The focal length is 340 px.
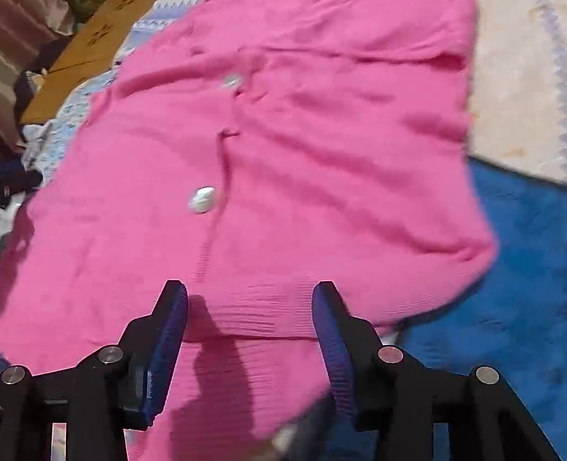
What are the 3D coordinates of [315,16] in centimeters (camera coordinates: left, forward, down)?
(-2.8, 21.6, -16.0)

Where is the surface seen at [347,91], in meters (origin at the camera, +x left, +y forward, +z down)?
(-0.038, 0.179, -0.079)

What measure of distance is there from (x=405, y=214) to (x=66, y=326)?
187 mm

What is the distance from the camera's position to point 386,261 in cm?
13.3

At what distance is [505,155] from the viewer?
0.170 metres

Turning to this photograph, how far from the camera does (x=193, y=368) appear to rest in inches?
5.28

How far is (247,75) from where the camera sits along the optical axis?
0.199 metres

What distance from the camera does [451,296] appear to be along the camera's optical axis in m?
0.126

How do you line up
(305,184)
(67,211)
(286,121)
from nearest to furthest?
1. (305,184)
2. (286,121)
3. (67,211)

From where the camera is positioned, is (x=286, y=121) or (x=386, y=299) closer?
(x=386, y=299)

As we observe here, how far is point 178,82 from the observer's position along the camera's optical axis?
0.222 meters

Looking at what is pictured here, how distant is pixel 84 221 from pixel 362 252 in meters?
0.172

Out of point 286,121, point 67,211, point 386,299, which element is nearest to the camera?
point 386,299

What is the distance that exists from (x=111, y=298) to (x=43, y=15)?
1903 mm

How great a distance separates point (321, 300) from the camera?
107 mm

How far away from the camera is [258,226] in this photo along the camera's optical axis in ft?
0.501

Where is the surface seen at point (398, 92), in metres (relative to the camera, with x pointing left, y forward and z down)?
(-0.068, 0.175, -0.077)

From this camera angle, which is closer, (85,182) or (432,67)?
(432,67)

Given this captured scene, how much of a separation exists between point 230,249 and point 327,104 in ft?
0.313

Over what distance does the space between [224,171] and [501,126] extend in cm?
17.4

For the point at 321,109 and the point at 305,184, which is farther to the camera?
the point at 321,109

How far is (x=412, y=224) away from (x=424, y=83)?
9.8 centimetres

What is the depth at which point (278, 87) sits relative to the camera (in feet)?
0.624
